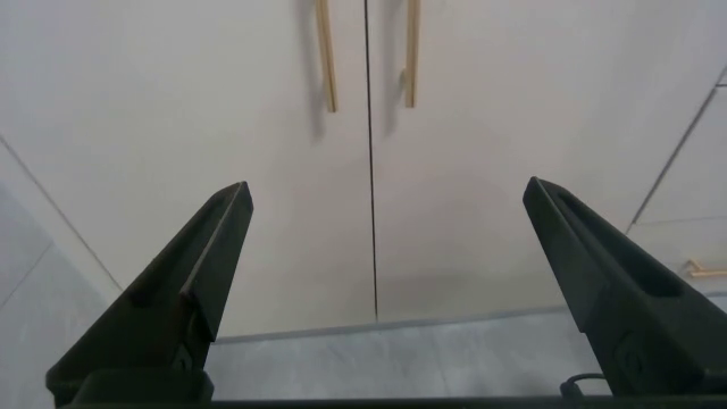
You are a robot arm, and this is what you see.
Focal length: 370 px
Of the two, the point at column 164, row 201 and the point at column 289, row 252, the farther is the point at column 289, row 252.
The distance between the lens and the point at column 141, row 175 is 43.8 cm.
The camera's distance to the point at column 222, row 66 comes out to 35.9 cm.
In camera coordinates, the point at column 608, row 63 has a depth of 38.6 cm.
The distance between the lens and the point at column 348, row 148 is 43.6 cm.
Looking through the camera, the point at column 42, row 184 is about 43.5 cm away.
